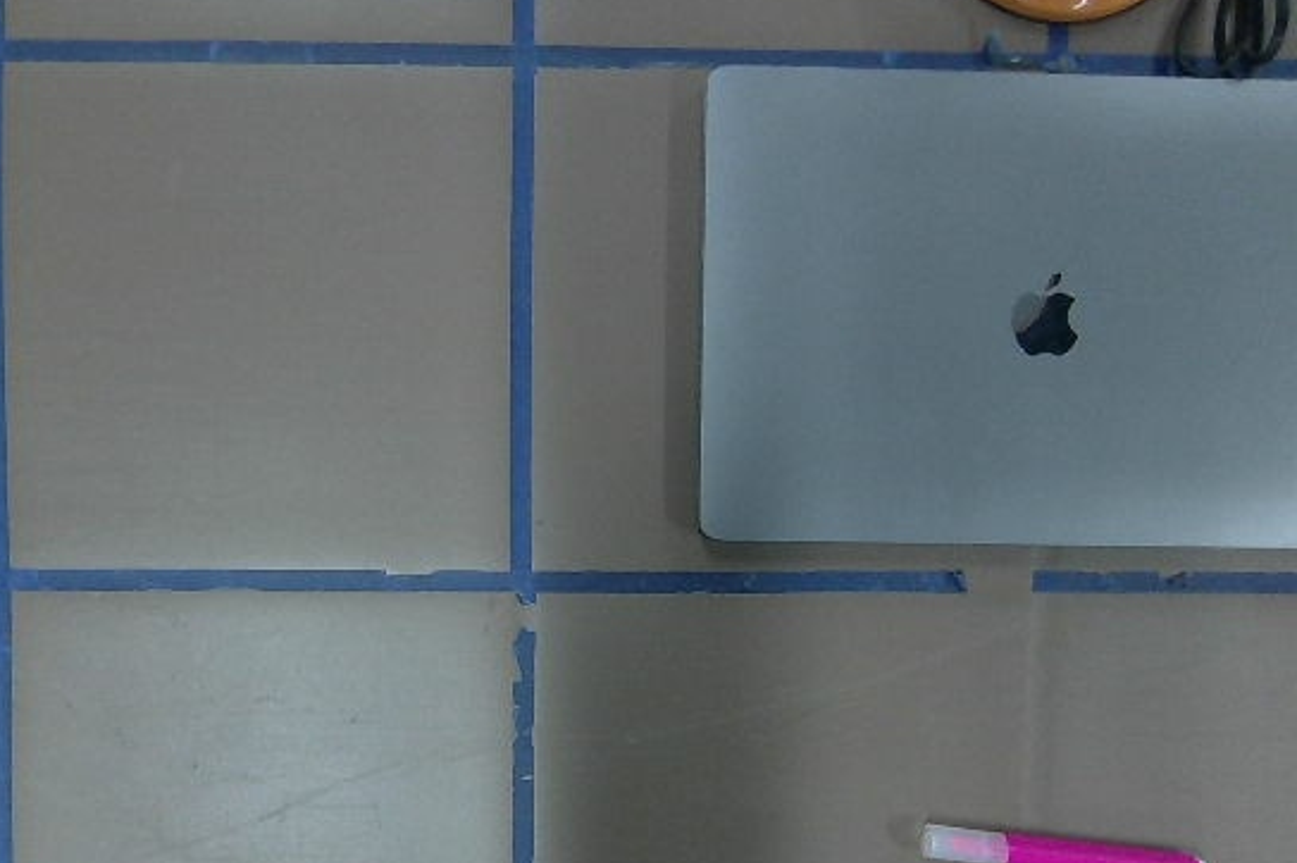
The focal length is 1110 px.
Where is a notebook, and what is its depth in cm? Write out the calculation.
Pixel: (1002, 294)
Edges: (997, 541), (1003, 74)
Span in pixels = √((1003 − 997)² + (541 − 74)²) = 467 px
Physical span ≈ 21.1 cm
Distance = focal length × physical span / span in pixels = 1110 × 21.1 / 467 = 50.2 cm
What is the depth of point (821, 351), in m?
0.500
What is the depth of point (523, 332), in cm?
50.6
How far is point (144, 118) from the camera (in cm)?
49.9
